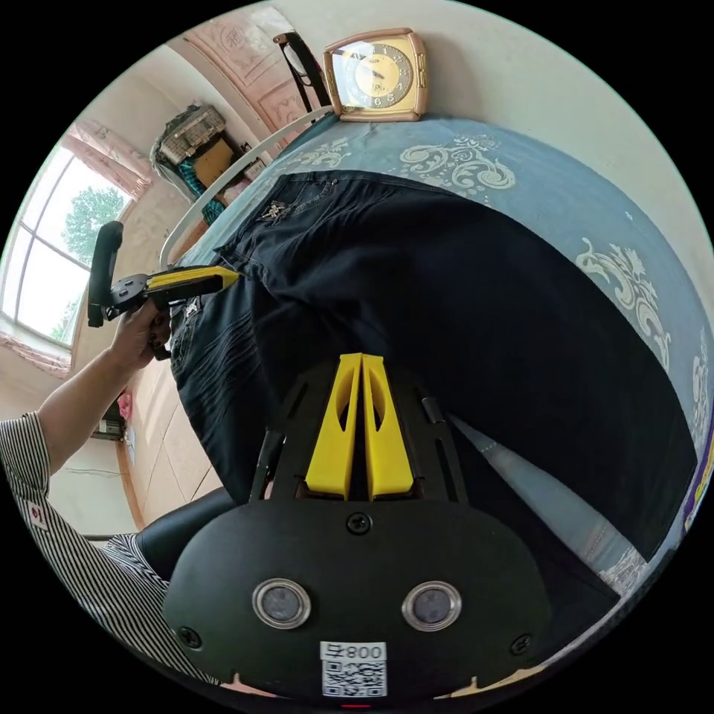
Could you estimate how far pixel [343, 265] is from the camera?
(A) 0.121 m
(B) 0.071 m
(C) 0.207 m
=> C
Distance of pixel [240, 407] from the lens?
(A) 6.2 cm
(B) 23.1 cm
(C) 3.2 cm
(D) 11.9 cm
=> B
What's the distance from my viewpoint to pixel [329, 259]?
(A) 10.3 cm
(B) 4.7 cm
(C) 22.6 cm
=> C
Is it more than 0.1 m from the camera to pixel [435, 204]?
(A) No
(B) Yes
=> B
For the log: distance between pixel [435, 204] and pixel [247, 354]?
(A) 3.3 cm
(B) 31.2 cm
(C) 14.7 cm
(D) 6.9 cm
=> B
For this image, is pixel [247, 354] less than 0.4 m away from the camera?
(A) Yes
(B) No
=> A
